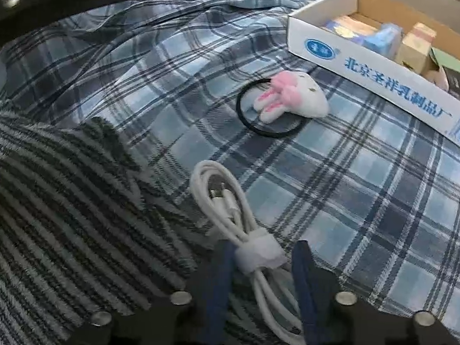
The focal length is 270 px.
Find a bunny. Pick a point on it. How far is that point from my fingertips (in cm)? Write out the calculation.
Where the fingertips would meet: pixel (260, 253), depth ≈ 12.9 cm
Bunny: pixel (294, 92), depth ≈ 17.4 cm
Forward = object depth - fingertip depth = 17.4 - 12.9 = 4.5 cm
Right of the fingertips ≈ 2.3 cm
Down from the fingertips ≈ -9.6 cm
Distance = √(forward² + right² + down²) = √(4.5² + 2.3² + (-9.6)²) = 10.8 cm
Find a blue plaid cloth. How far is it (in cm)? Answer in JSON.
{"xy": [417, 227], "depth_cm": 14.7}
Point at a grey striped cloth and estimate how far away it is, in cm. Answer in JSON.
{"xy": [82, 235], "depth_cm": 10.8}
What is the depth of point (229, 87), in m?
0.208
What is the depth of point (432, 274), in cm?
13.0
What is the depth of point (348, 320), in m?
0.067
